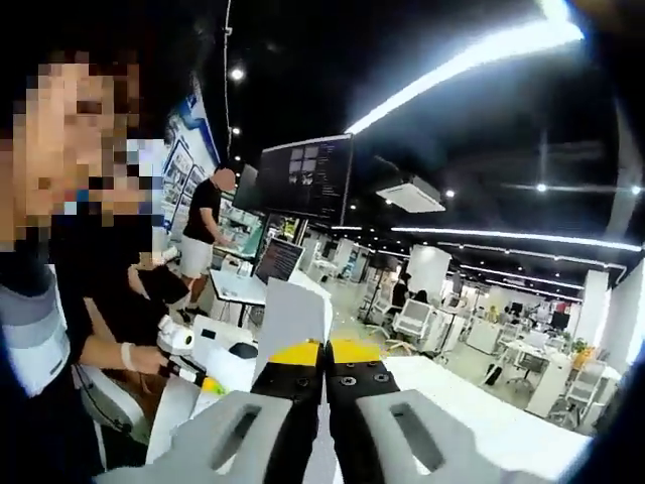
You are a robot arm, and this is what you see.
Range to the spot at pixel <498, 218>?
2.91 m
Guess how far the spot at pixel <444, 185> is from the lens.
2.91 m
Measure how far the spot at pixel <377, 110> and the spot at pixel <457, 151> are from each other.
1.25 m
